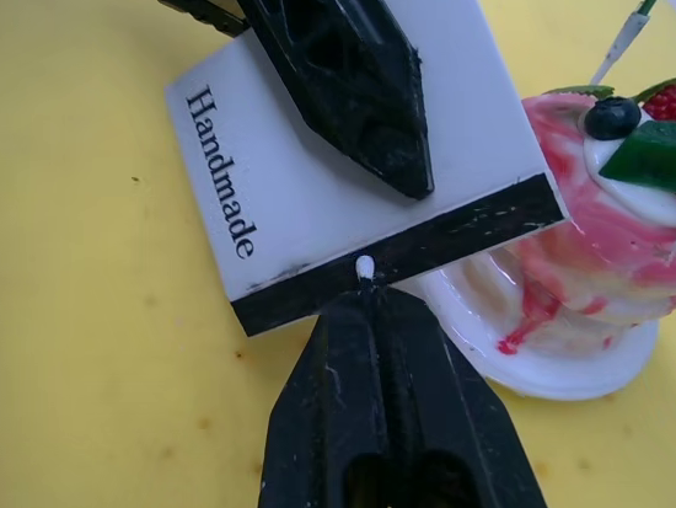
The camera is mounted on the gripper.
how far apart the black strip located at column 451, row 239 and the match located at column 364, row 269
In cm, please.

2.1 centimeters.

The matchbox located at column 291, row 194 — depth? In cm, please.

12.1 centimeters.

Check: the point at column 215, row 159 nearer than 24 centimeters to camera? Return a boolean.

True

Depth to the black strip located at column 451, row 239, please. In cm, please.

10.9 centimeters.

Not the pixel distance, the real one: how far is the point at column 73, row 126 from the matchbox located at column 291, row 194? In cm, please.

12.0 centimeters.

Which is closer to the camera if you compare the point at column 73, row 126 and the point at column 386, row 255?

The point at column 386, row 255.

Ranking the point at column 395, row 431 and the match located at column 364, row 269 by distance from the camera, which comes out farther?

The match located at column 364, row 269.

